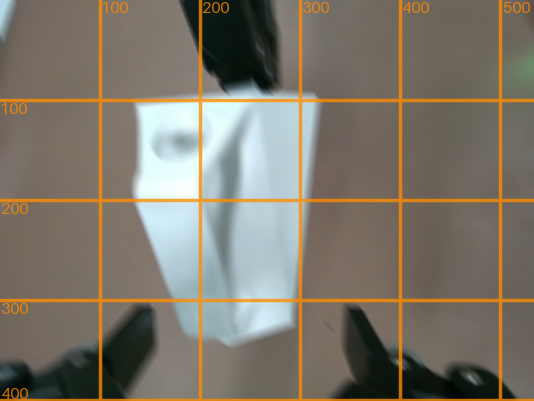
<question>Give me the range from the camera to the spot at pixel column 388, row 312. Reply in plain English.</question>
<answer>22 inches, roughly.</answer>
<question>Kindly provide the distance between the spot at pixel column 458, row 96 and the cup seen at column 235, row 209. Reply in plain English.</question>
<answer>My estimate is 24 inches.</answer>
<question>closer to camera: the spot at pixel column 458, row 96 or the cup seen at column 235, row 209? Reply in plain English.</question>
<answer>That's the cup seen at column 235, row 209.</answer>
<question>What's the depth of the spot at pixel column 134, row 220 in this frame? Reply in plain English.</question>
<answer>The camera is 22 inches from the spot at pixel column 134, row 220.</answer>
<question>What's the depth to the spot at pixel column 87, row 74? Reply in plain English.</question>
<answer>Depth: 22 inches.</answer>
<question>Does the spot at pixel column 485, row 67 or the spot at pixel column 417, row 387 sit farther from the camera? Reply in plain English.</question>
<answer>I'd go with the spot at pixel column 485, row 67.</answer>
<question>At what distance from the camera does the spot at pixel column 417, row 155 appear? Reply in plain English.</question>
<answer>Depth: 22 inches.</answer>
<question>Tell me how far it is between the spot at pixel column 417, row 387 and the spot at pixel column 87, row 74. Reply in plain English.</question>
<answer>Close to 26 inches.</answer>
